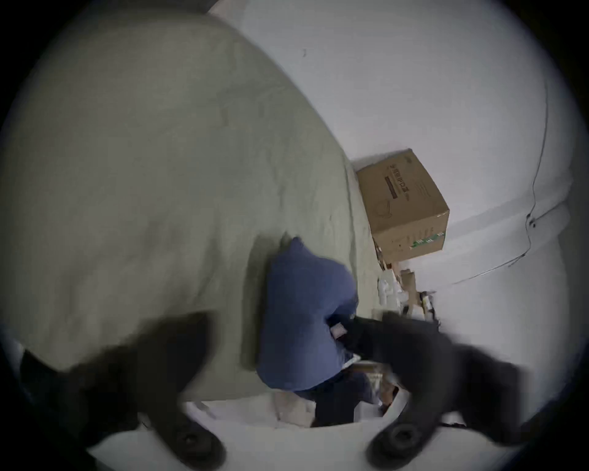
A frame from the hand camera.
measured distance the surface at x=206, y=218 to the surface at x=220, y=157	7.0 centimeters
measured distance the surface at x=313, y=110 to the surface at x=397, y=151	82.3 centimeters
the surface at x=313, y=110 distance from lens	61.8 centimeters
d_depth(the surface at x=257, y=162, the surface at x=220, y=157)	5.0 centimeters
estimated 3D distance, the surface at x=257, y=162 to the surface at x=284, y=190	5.7 centimeters
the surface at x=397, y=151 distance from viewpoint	105.9 centimeters
